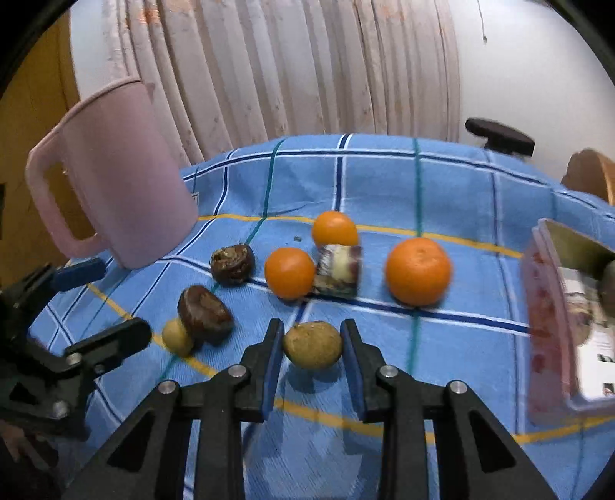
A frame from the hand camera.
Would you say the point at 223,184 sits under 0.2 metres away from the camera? No
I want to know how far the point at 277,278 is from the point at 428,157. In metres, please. I'd say 0.178 metres.
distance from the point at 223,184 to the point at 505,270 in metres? Best guess: 0.330 metres.
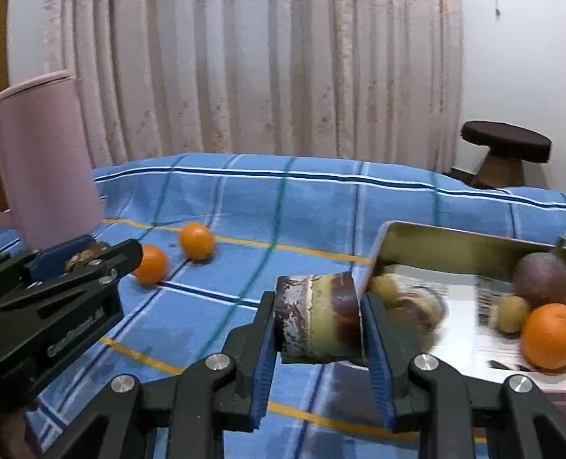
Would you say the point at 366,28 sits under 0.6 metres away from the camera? No
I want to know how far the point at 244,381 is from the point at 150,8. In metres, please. I'd say 1.132 metres.
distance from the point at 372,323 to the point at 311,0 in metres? Best guess: 1.359 metres.
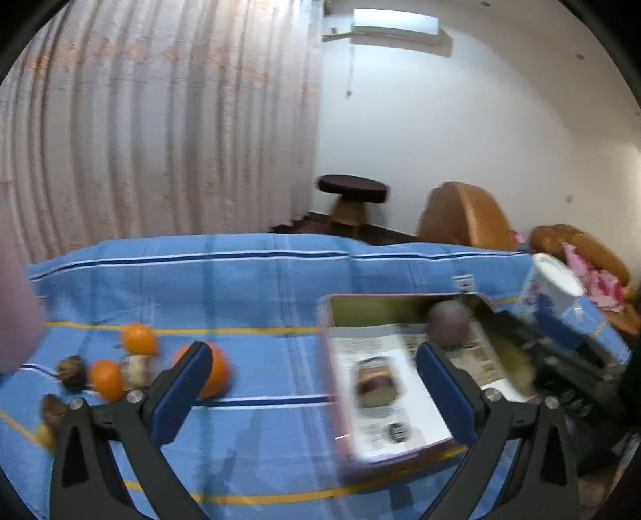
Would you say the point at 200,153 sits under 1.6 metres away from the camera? Yes
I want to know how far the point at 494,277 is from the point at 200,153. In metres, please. I'd say 1.260 metres.
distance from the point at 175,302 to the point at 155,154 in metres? Best guess: 0.963 metres.
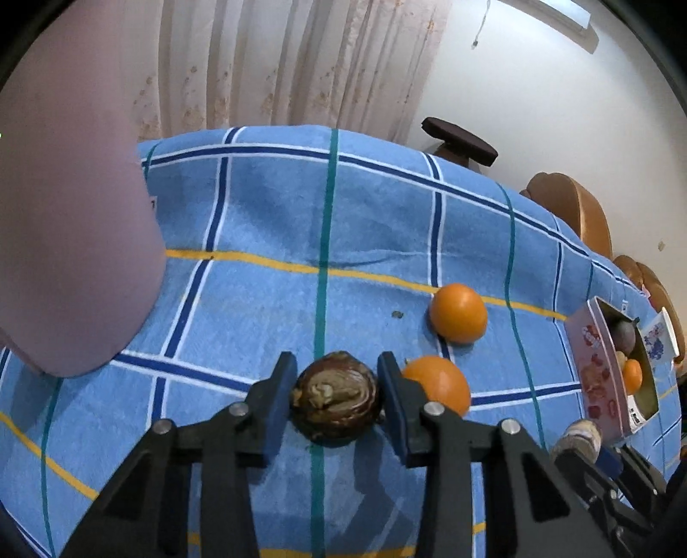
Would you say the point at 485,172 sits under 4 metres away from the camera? Yes
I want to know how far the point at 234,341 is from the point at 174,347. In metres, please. I'd say 0.033 metres.
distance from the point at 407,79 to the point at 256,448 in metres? Best guess: 2.138 metres.
